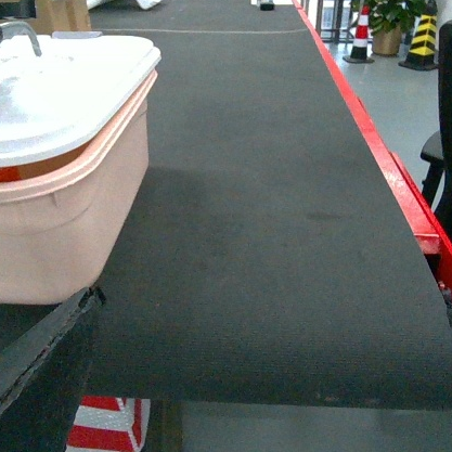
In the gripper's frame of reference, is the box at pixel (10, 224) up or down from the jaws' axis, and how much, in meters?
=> down: 0.101 meters
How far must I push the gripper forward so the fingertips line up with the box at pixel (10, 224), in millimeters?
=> 182 millimeters
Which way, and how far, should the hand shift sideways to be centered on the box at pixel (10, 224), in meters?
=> left: 0.174 meters
